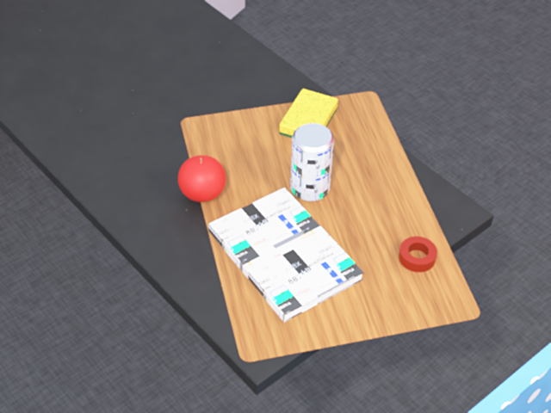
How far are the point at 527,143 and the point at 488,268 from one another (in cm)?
54.3

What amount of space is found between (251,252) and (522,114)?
1.817 m

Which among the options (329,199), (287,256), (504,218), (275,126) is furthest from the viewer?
(504,218)

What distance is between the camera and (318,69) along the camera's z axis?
3.195m

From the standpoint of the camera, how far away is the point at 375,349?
243.1 cm

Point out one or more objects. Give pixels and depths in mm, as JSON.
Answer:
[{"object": "sponge", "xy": [308, 112], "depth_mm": 1699}, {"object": "book", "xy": [285, 254], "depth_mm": 1483}]

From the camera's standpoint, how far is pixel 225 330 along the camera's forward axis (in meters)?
1.404

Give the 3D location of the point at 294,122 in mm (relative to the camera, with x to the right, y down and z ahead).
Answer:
(33, -148, 1679)

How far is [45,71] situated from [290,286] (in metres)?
0.696

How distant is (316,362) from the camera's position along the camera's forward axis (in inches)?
94.56

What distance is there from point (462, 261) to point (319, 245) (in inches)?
48.29

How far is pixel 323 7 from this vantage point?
3.435 metres

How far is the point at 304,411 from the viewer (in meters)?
2.306

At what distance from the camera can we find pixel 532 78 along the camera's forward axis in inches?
125.19

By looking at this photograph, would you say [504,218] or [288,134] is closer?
[288,134]

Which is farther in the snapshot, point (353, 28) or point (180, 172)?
point (353, 28)

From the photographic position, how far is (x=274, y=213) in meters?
1.541

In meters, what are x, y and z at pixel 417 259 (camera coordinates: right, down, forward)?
(0.220, 0.082, 1.478)
